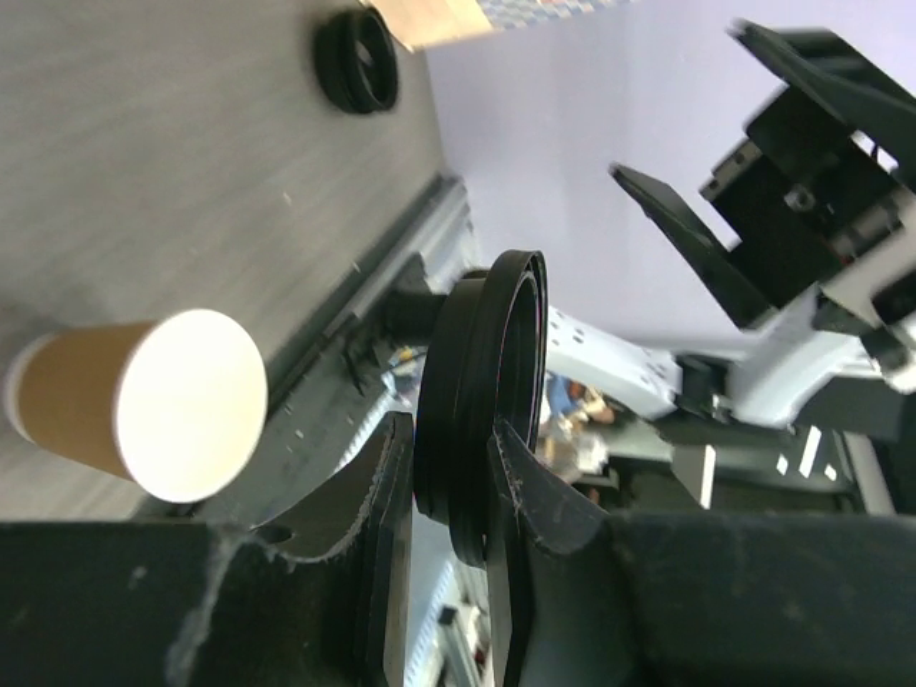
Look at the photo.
Side to side, the width of the cup is about 7.5 centimetres.
The cup appears at a camera distance of 23.7 centimetres.
